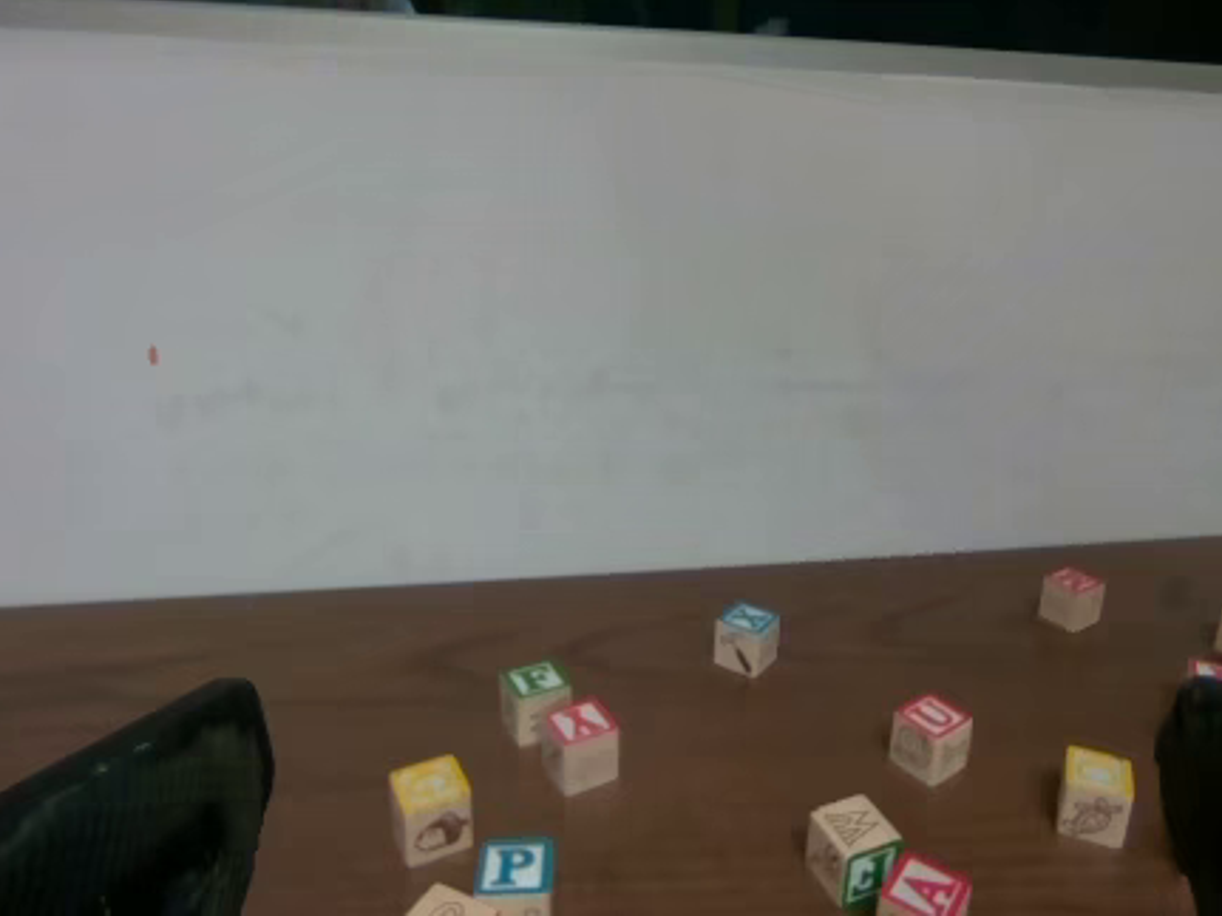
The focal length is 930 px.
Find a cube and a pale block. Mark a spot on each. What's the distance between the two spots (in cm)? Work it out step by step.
Cube: at (432, 792), depth ≈ 41.1 cm
Pale block: at (582, 733), depth ≈ 45.5 cm
Offset in the image plane ≈ 6.2 cm
Depth offset = 45.5 − 41.1 = 4.4 cm
Distance = √(offset in the image plane² + depth offset²) = √(6.2² + 4.4²) = 7.6 cm
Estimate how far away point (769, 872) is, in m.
0.414
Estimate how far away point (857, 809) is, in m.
0.410
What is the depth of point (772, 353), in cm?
65.6
